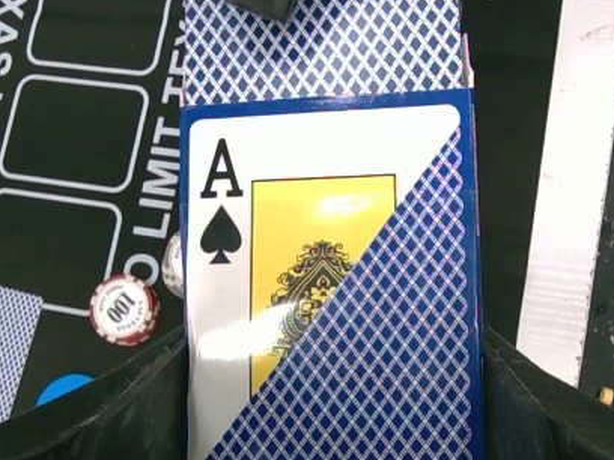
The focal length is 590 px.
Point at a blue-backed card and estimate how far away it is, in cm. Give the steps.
Pixel: (345, 35)
Edges: (184, 38), (460, 21)
Size in pixels = √((460 - 184)² + (38 - 21)²) = 277 px
Actual size ≈ 6.3 cm
Depth = focal length × actual size / size in pixels = 590 × 6.3 / 277 = 13.4 cm
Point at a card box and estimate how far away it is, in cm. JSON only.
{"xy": [330, 305], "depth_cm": 12.3}
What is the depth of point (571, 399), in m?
0.092
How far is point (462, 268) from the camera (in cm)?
12.1
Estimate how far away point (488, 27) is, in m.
0.358
